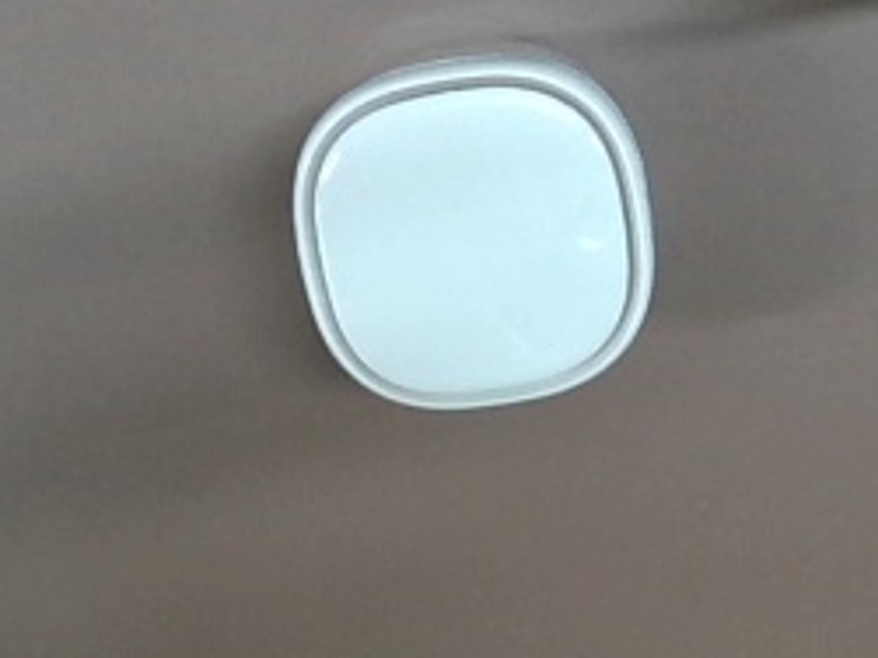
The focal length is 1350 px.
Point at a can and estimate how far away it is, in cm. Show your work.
Pixel: (473, 236)
Endpoints: (300, 258), (650, 208)
Apparent size = √((650 - 300)² + (258 - 208)²) = 354 px
True size ≈ 13.5 cm
Depth = focal length · true size / apparent size = 1350 · 13.5 / 354 = 51.5 cm
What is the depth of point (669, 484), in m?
0.671
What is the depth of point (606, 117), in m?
0.501
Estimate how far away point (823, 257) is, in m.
0.643
